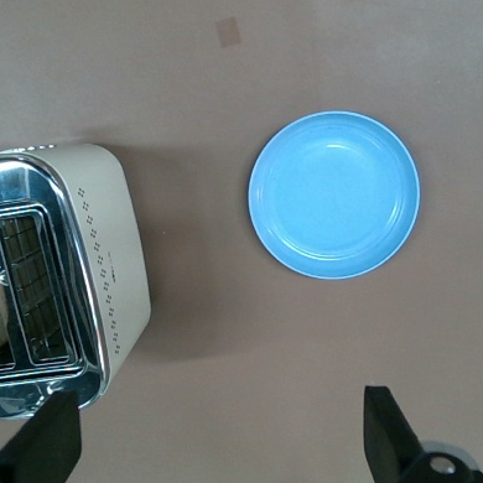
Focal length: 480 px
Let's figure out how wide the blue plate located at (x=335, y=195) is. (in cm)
20.0 cm
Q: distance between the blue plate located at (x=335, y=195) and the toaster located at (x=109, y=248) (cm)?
26.6 cm
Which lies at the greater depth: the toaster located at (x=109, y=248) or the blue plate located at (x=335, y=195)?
The blue plate
